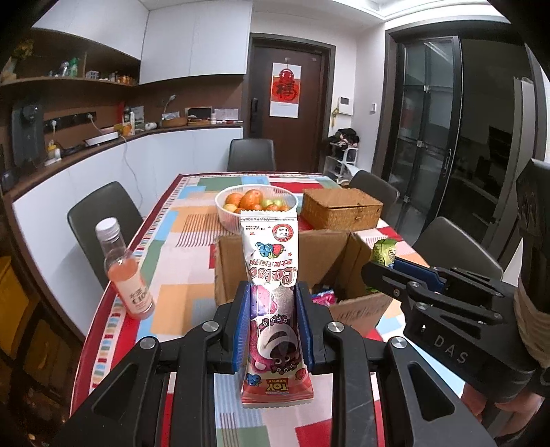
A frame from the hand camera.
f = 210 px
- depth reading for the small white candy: Small white candy not found
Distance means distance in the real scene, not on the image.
- distance between the point at x=409, y=139 and the point at x=396, y=130: 19.2 cm
- larger camera distance the point at x=414, y=107 or the point at x=238, y=184: The point at x=414, y=107
- lidded wicker box (x, y): x=340, y=208
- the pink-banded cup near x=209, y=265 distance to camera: Pink-banded cup not found
